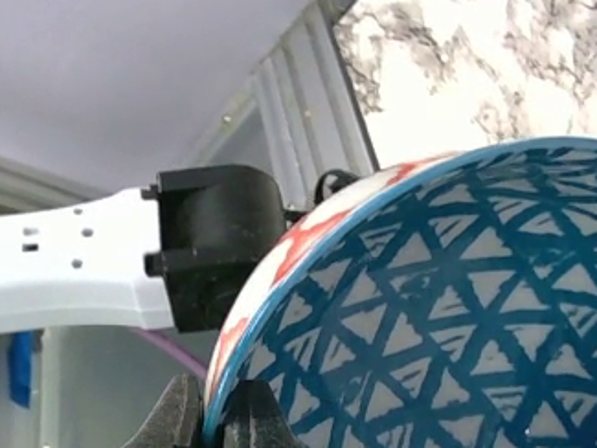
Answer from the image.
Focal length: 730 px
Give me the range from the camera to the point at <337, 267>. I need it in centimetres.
The image puts the point at <337, 267> at a depth of 17 cm.

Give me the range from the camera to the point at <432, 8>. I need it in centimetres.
The image puts the point at <432, 8> at a depth of 51 cm.

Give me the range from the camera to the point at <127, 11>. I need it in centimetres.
The image puts the point at <127, 11> at a depth of 61 cm.

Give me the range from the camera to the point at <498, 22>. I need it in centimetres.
The image puts the point at <498, 22> at a depth of 45 cm.

